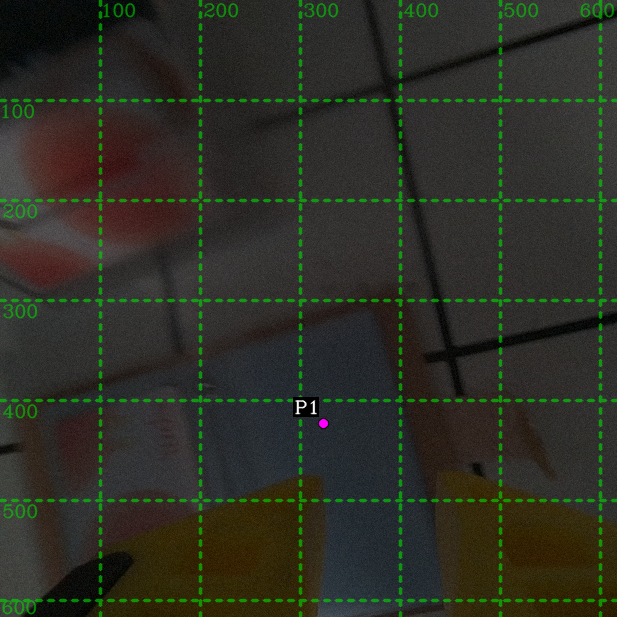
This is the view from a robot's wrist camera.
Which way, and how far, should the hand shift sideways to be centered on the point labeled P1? left: 0.017 m
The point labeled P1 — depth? 0.175 m
